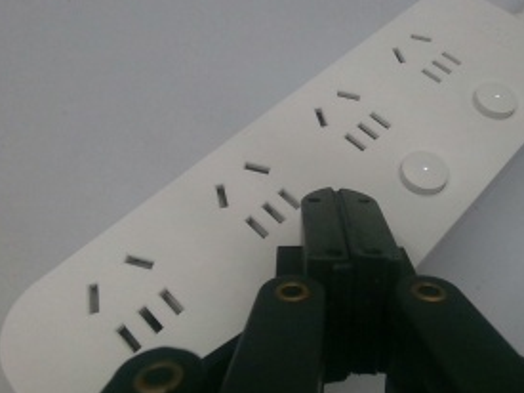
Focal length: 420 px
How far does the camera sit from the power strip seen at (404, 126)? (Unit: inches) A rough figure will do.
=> Estimated at 5 inches.
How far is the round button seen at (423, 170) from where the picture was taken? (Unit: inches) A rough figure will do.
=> The round button seen at (423, 170) sits about 5 inches away.
